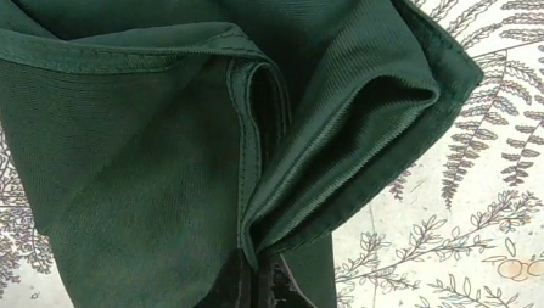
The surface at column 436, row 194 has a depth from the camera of 18.4 cm.
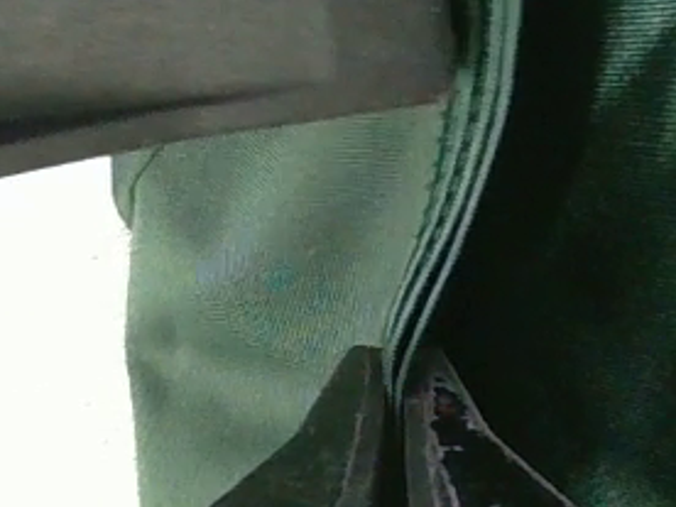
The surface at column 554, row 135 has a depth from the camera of 12.7 cm.
